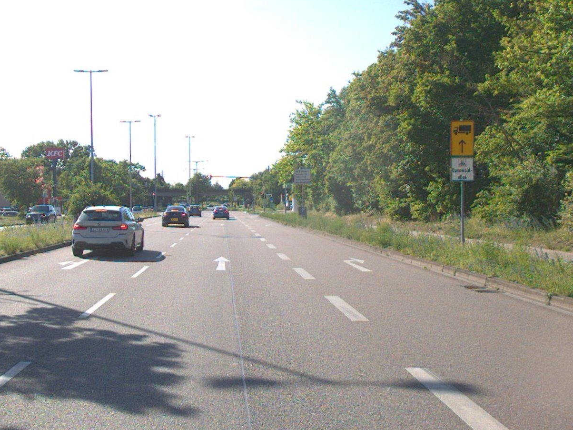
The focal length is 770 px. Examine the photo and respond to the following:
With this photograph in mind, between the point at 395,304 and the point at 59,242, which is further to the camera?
the point at 59,242

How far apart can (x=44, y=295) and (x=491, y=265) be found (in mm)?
8960

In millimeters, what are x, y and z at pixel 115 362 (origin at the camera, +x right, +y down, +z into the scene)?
(-1711, 1412, 7647)

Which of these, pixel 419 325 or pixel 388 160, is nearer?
pixel 419 325

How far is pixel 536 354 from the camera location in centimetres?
836

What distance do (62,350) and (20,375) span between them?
1.22 meters

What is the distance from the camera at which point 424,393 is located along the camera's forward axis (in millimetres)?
6622

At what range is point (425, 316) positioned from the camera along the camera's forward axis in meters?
11.2

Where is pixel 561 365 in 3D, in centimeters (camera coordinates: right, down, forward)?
(271, 142, 780)

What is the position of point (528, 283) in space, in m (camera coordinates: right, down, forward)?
(4.33, 1.17, 14.12)

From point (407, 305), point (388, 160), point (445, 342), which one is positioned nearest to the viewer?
point (445, 342)

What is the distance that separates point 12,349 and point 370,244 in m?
20.9

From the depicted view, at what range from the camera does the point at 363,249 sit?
27467mm

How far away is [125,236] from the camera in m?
21.8

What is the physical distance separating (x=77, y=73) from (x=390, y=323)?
45.2 meters

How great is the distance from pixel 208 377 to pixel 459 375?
234 cm

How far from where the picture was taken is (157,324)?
32.8 feet

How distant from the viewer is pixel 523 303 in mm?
12728

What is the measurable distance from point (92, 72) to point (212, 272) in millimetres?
37145

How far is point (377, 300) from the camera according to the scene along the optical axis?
42.5 feet

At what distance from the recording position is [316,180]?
231 ft

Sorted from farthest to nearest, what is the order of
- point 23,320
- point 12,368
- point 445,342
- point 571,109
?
point 571,109
point 23,320
point 445,342
point 12,368

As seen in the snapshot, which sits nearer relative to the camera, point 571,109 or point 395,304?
point 395,304
